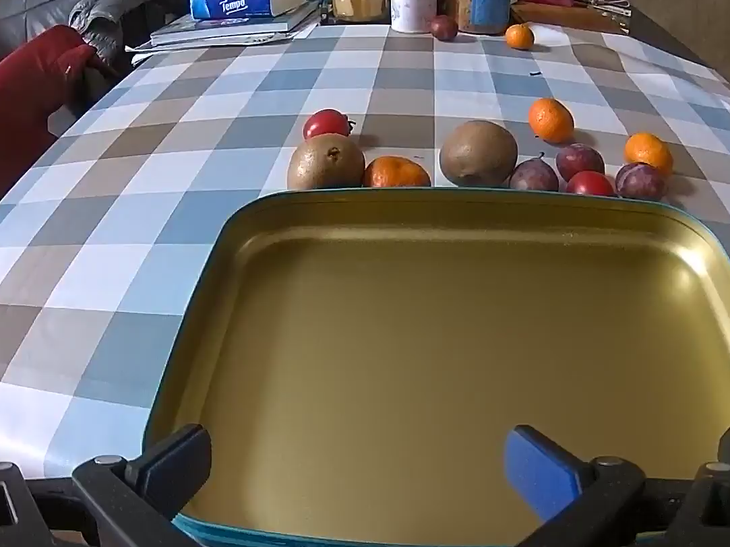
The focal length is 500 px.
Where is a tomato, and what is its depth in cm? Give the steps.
Location: (320, 119)
Endpoints: (305, 124), (350, 121)
Apparent span = sqrt((350 - 305)**2 + (124 - 121)**2) = 45 px
True span ~ 3.7 cm
Depth = focal length * true span / apparent span = 500 * 3.7 / 45 = 41.1 cm
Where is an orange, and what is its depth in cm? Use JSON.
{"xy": [650, 149], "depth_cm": 33.0}
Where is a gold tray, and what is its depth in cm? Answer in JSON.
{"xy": [365, 344], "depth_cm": 26.3}
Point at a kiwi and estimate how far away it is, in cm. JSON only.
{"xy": [477, 153], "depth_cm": 32.1}
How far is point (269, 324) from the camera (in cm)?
27.5
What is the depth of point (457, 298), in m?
0.281
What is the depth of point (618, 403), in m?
0.229
